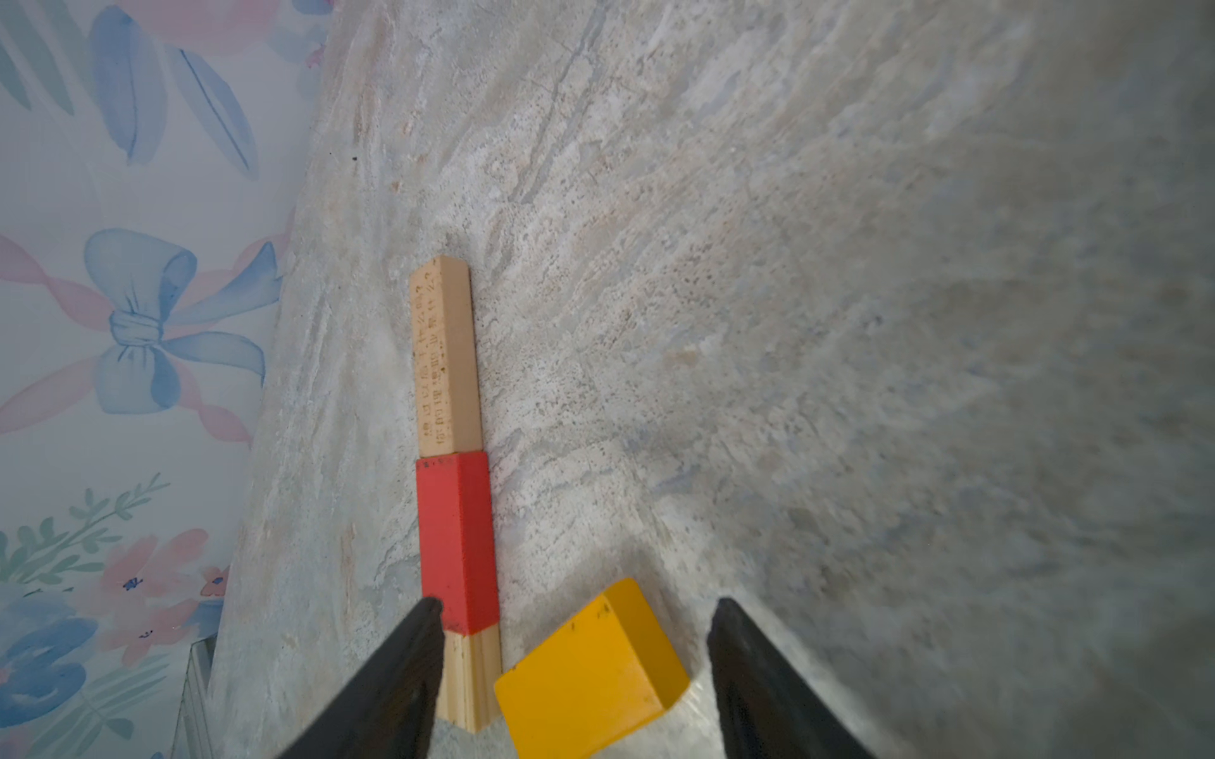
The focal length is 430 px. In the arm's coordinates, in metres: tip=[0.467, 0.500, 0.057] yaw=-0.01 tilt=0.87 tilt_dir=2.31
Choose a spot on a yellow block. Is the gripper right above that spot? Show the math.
Yellow block: at (591, 677)
Where the gripper would land: (658, 582)
Gap right in the picture ≈ -0.013 m
Gap up in the picture ≈ -0.022 m
Picture right, in the arm's axes = (cos(yaw), sin(yaw)) = (cos(-0.01), sin(-0.01)) = (1.000, -0.010)
Picture up, in the arm's axes = (-sin(yaw), cos(yaw)) = (0.010, 1.000)
Move = gap right * picture right + gap up * picture up = -0.013 * (1.000, -0.010) + (-0.022) * (0.010, 1.000) = (-0.013, -0.022) m
New position = tip + move = (0.467, 0.500) + (-0.013, -0.022) = (0.454, 0.478) m
Distance to move = sqrt((-0.013)^2 + (-0.022)^2) = 0.026 m
Lined up (within 0.02 m)? 0.026 >= 0.02, so no
